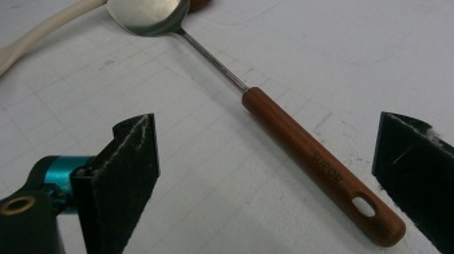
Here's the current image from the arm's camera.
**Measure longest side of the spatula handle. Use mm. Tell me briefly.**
Best guess, 124 mm.

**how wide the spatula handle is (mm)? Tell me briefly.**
Something like 18 mm.

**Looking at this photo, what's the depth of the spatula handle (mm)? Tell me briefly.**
That's 169 mm.

